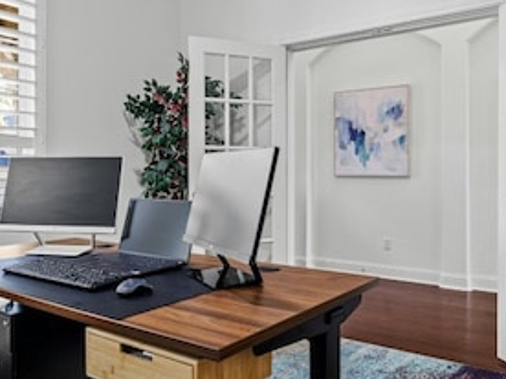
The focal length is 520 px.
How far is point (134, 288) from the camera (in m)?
1.42
